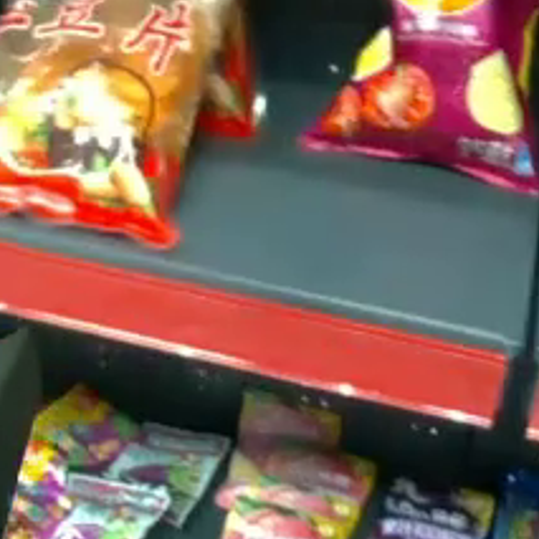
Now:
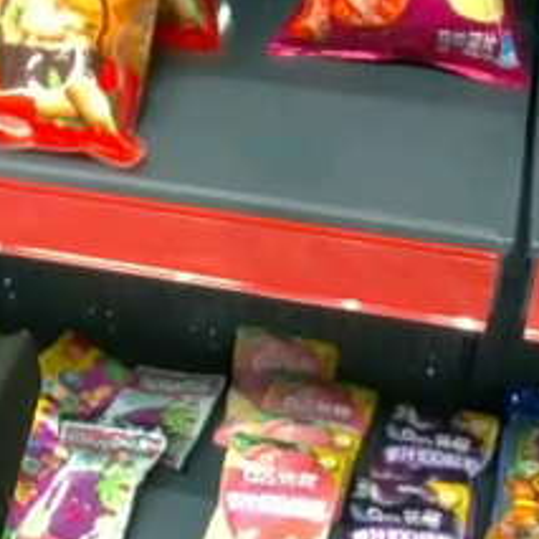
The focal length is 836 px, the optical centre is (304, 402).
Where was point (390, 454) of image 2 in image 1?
[388, 526]
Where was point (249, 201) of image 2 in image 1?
[275, 290]
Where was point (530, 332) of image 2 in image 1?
[530, 431]
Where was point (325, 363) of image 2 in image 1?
[329, 431]
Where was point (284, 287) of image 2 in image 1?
[303, 373]
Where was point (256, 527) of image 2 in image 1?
out of view
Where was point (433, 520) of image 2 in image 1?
out of view
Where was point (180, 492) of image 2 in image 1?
out of view
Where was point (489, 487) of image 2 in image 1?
out of view
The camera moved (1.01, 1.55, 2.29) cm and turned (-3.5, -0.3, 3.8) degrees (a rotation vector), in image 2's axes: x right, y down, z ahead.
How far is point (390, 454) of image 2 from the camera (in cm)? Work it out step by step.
In image 1: (388, 526)
Lens distortion: small
Corrected for the turn = (388, 526) rotated by (3.5, 0.3, -3.8) degrees = (398, 468)
Disparity in y = 468 - 454 = 14 px
Pixels from centre = 468 - 402 = 66 px
Depth = (focal length * move down - pixels from centre * move ahead) / disparity = (836 * 1.55 - 66 * 2.29) / 14 = (1295.8 - 151.14) / 14 = 1144.66 / 14 = 81.8 cm
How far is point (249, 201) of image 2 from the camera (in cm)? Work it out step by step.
In image 1: (275, 290)
Lens distortion: small
Corrected for the turn = (275, 290) rotated by (3.5, 0.3, -3.8) degrees = (270, 240)
Disparity in y = 240 - 201 = 39 px
Pixels from centre = 240 - 402 = -162 px
Depth = (focal length * move down - pixels from centre * move ahead) / disparity = (836 * 1.55 - (-162) * 2.29) / 39 = (1295.8 - (-370.98)) / 39 = 1666.78 / 39 = 42.7 cm
